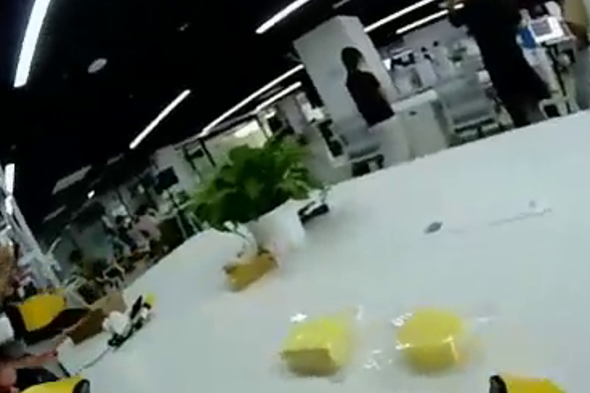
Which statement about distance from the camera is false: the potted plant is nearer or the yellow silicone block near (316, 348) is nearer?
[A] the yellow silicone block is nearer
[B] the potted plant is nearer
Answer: B
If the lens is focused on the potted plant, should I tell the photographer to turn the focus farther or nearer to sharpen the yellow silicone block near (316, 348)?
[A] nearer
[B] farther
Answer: A
